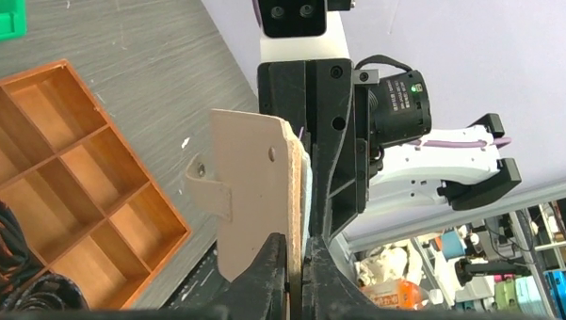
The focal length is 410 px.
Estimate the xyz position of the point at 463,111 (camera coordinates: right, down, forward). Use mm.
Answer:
(359, -95, 800)

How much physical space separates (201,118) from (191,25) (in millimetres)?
200

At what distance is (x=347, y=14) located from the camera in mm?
798

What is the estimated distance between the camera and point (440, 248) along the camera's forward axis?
5.252ft

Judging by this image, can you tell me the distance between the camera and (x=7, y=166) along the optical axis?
43.1cm

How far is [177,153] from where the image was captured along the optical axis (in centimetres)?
65.0

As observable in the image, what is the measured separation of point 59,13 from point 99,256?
32.9 cm

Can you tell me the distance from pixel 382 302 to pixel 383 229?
0.188 metres

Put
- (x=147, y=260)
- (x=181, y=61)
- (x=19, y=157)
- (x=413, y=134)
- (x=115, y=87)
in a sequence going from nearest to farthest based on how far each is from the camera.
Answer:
(x=413, y=134), (x=19, y=157), (x=147, y=260), (x=115, y=87), (x=181, y=61)

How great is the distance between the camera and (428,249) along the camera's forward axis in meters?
1.552

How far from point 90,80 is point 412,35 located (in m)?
0.560

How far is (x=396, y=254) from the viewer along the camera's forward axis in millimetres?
1015

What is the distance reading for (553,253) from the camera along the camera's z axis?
15.163ft

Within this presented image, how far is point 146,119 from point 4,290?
328 millimetres

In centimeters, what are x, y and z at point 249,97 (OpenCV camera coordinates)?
(-7.1, -13.2, 88.5)

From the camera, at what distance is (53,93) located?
0.501 m

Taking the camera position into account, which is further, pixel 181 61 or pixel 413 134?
pixel 181 61

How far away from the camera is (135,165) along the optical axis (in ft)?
1.697

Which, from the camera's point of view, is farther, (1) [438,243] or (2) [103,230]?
(1) [438,243]

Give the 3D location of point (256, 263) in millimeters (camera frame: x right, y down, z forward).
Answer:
(-7, 28, 107)

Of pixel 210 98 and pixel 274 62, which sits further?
pixel 210 98

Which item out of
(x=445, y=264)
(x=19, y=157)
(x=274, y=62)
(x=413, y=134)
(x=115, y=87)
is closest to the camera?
(x=274, y=62)

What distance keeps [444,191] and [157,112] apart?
0.446 metres
